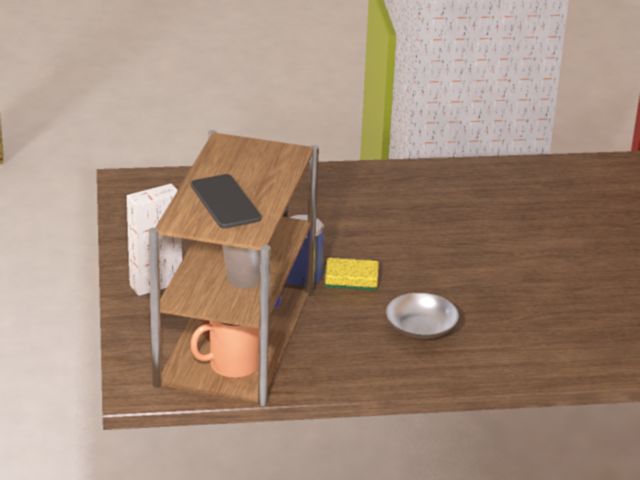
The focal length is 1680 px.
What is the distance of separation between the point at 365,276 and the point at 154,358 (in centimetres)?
46.3

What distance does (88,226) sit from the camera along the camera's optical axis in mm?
4345

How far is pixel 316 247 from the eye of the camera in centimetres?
295.2

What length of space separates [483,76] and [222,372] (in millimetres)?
1257

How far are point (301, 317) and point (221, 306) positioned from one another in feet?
0.909

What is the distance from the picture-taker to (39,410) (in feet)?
12.150

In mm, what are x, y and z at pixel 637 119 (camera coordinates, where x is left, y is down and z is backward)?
(-760, -288, -4014)

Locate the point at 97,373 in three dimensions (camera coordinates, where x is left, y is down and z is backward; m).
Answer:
(0.507, 0.304, -3.823)

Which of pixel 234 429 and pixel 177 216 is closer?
pixel 177 216

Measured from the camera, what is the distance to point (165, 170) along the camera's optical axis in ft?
10.884

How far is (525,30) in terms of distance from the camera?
12.093 ft

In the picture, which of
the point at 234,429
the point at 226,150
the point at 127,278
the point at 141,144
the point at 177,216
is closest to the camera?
the point at 177,216

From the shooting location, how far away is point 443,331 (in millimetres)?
2837

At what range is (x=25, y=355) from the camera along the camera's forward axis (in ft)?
12.699

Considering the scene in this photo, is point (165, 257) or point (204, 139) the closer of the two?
point (165, 257)

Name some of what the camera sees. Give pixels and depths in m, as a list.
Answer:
- mug (229, 348): 2.721 m
- box (139, 224): 2.872 m

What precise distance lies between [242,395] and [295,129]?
7.158 ft

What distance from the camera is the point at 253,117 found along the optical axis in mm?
4869
